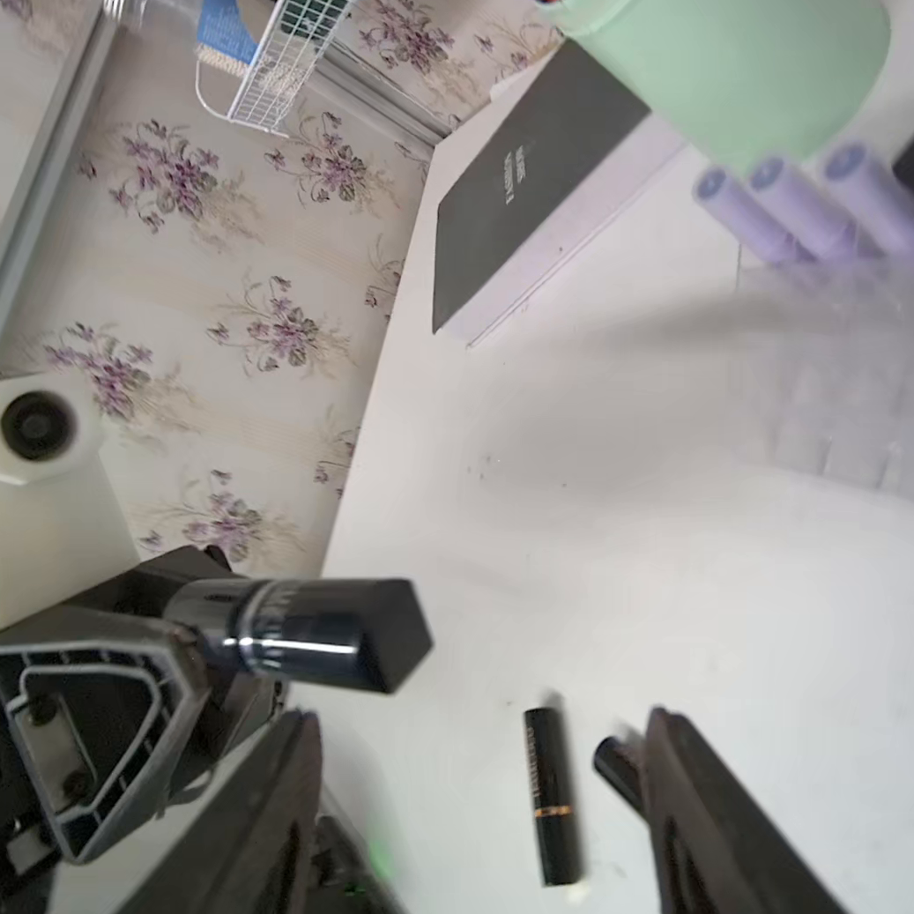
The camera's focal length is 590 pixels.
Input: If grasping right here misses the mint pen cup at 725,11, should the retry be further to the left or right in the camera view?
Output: right
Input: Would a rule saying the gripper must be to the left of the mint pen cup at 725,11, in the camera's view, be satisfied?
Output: yes
